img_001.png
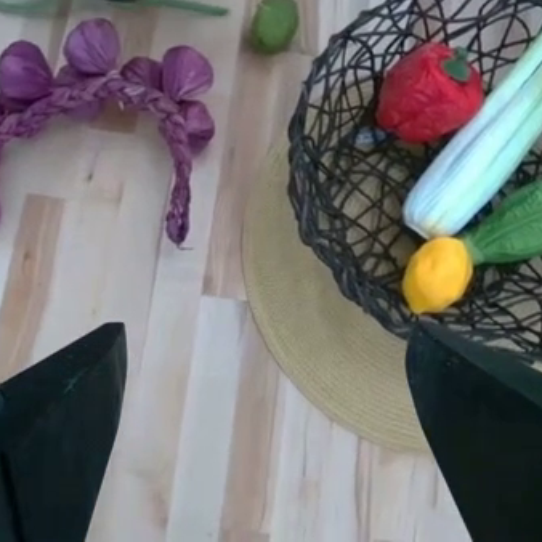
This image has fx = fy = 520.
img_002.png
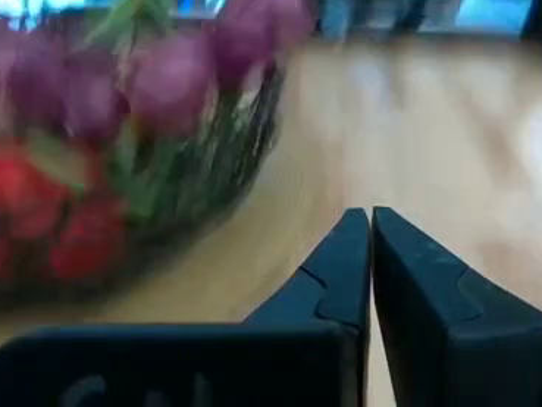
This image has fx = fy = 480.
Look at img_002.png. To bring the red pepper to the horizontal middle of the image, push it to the right.
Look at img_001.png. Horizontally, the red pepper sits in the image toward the right.
